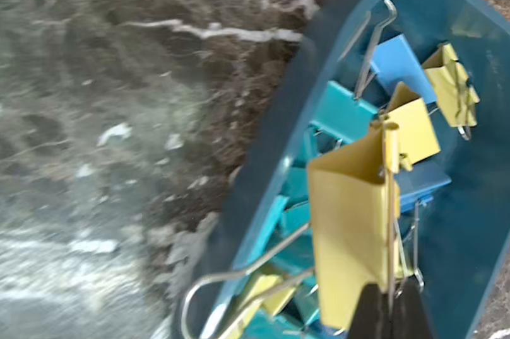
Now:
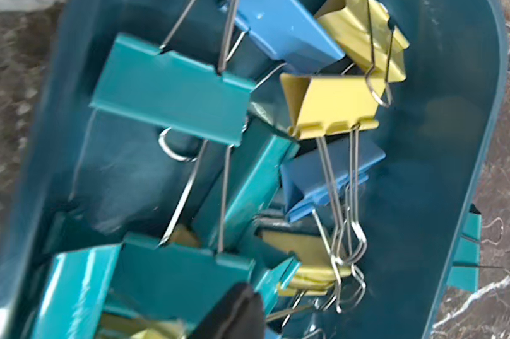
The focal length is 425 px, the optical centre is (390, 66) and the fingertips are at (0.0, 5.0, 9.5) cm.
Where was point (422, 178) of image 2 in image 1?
[476, 209]
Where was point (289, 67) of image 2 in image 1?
[396, 102]
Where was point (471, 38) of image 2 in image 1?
out of view
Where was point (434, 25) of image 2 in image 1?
[498, 89]
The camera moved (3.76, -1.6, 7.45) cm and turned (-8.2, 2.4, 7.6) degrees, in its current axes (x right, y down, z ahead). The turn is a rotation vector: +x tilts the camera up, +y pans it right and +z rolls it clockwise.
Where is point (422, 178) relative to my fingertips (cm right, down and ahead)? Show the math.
In image 1: (476, 209)
Lens distortion: small
Without the rotation = (476, 209) rotated by (8.2, -2.4, -7.6) degrees = (468, 133)
Parallax in x = 468 - 422 = 46 px
Pixels from centre = 468 - 390 = 78 px
Depth = (focal length * move right - pixels from centre * move ahead) / parallax = (425 * 3.76 - 78 * 7.45) / 46 = (1598 - 581.1) / 46 = 1016.9 / 46 = 22.1 cm
Right of the camera ~ 1.7 cm
Down from the camera ~ 5.5 cm
From the fingertips = (right, down, depth) - fingertips = (1.7, 5.5, 22.1) - (0.0, 5.0, 9.5) = (1.7, 0.5, 12.6) cm
Between the fingers? no
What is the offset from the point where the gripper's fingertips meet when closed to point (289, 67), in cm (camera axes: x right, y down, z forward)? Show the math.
In image 1: (396, 102)
Lens distortion: small
Without the rotation = (396, 102) rotated by (8.2, -2.4, -7.6) degrees = (379, 41)
Parallax in x = 379 - 289 = 90 px
Pixels from centre = 379 - 390 = -11 px
Depth = (focal length * move right - pixels from centre * move ahead) / parallax = (425 * 3.76 - (-11) * 7.45) / 90 = (1598 - (-81.95)) / 90 = 1679.95 / 90 = 18.7 cm
Right of the camera = (x - centre x) * depth / focal length = (289 - 390) * 18.7 / 425 = -4.4 cm
Down from the camera = (y - centre y) * depth / focal length = (67 - 66) * 18.7 / 425 = 0.0 cm
From the fingertips = (right, down, depth) - fingertips = (-4.4, 0.0, 18.7) - (0.0, 5.0, 9.5) = (-4.4, -5.0, 9.2) cm
Between the fingers? no
